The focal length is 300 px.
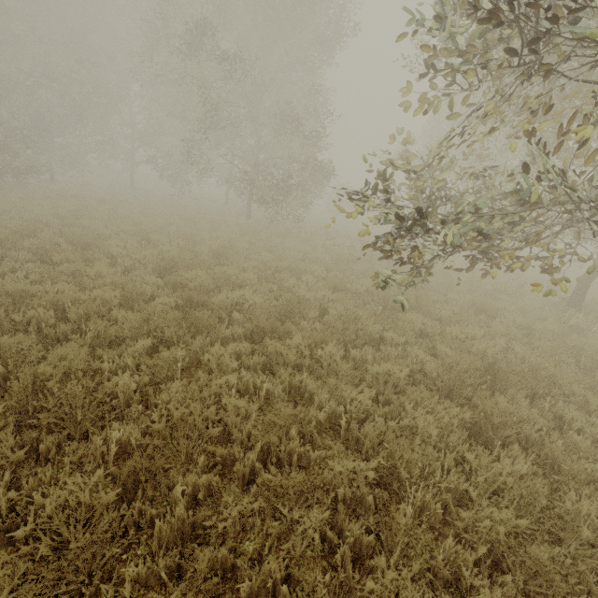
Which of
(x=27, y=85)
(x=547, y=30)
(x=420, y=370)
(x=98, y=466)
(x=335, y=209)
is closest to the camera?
(x=547, y=30)

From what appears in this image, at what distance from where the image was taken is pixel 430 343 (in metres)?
6.55

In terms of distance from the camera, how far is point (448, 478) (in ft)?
10.9

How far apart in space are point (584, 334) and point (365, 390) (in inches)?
315

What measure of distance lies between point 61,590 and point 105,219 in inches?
582

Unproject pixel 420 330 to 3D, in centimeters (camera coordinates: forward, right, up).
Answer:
(701, 284, -73)

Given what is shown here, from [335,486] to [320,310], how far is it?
15.8 ft

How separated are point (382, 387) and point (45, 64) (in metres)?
23.9

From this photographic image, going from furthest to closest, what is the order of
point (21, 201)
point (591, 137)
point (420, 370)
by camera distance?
point (21, 201)
point (591, 137)
point (420, 370)

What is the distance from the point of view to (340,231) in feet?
61.7

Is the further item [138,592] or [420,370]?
[420,370]

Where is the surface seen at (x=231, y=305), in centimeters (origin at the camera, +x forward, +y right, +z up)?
(750, -170, -15)

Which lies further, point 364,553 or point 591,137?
point 591,137

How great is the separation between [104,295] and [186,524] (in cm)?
463

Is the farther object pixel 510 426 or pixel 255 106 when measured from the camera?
pixel 255 106

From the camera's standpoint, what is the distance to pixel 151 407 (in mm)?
3912

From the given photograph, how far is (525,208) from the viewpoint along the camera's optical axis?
4.77m

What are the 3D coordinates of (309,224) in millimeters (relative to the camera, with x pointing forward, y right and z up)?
(19641, 706, 4879)

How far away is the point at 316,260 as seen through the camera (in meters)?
11.9

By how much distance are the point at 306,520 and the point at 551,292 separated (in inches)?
150

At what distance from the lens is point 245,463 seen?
3.10 m

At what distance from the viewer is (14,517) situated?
2338 mm

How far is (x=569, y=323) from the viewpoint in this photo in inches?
333
